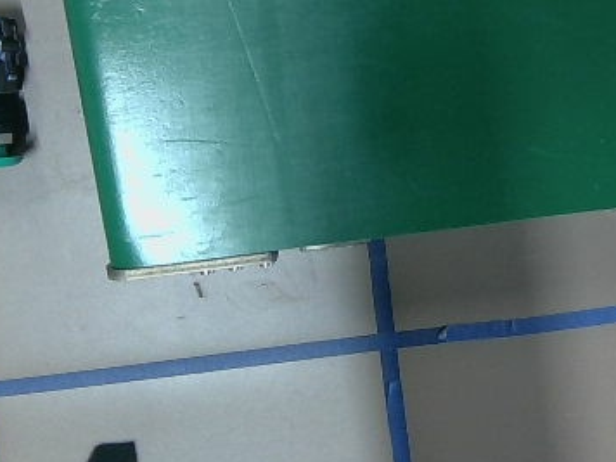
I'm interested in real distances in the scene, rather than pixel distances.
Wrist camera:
Operator: What's the spatial distance between the spot at pixel (101, 246) and the spot at pixel (256, 32)?
Robot: 6.6 in
Operator: Taking depth into account, what's the distance between the spot at pixel (597, 414) and the spot at pixel (516, 52)?
Robot: 9.2 in
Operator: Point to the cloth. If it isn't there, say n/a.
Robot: n/a
Operator: Where in the image do you see a long dark-green conveyor belt, and how far from the camera (in inches)? If it isn't there, say n/a.
Robot: (483, 44), 13.8 in
